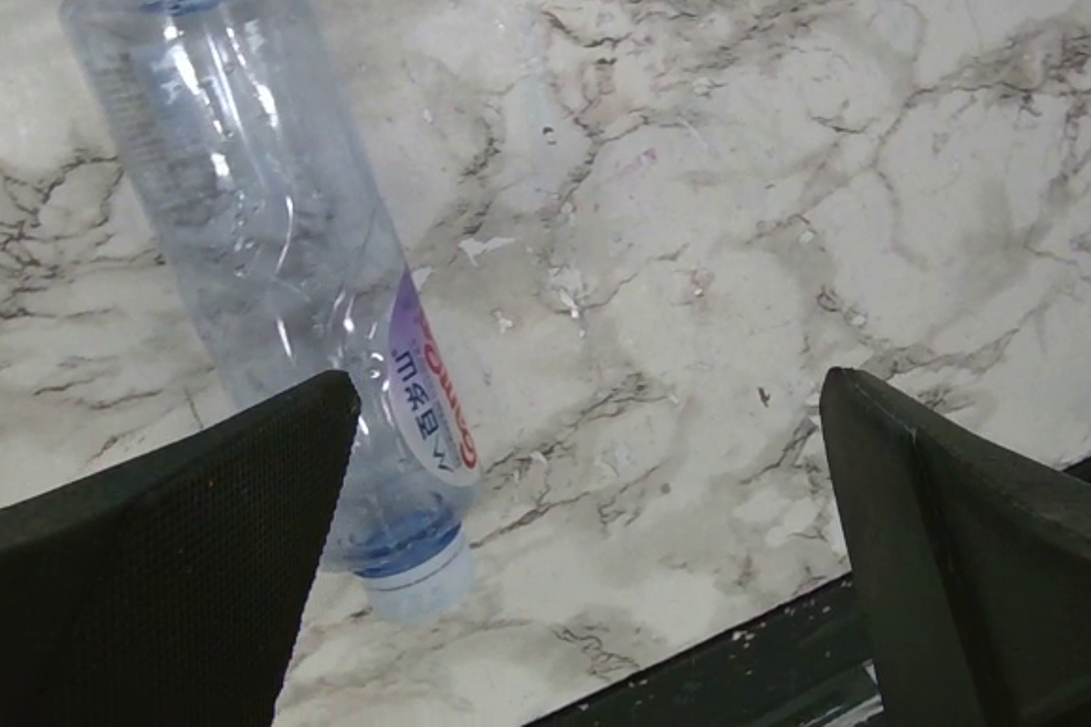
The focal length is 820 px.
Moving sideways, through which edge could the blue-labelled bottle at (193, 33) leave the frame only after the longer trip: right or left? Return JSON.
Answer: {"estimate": "right"}
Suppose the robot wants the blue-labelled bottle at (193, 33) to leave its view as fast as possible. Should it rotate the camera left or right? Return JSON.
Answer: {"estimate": "right"}
